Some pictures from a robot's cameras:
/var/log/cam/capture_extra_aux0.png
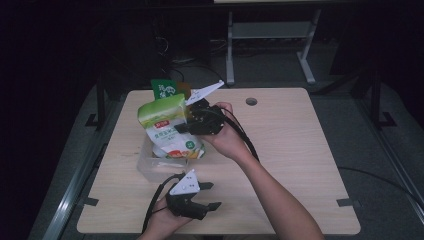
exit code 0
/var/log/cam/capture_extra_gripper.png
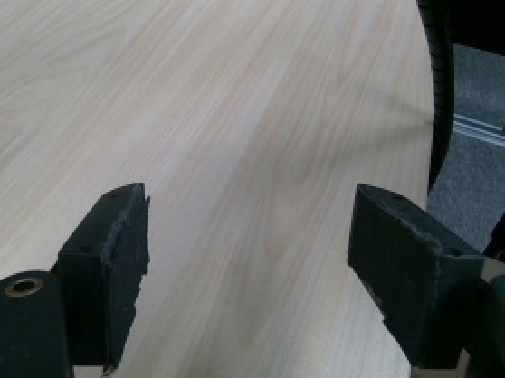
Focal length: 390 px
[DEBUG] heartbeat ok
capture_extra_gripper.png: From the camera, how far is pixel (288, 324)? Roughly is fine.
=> Roughly 172 millimetres from the viewpoint.
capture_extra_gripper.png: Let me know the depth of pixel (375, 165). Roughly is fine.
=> I'd estimate 239 millimetres.
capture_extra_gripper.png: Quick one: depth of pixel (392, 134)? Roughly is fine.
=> 259 millimetres from the camera.
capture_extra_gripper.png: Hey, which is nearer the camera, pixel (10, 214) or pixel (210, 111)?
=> Going with pixel (10, 214).
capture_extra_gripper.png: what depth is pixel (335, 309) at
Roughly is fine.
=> Maybe 180 millimetres.
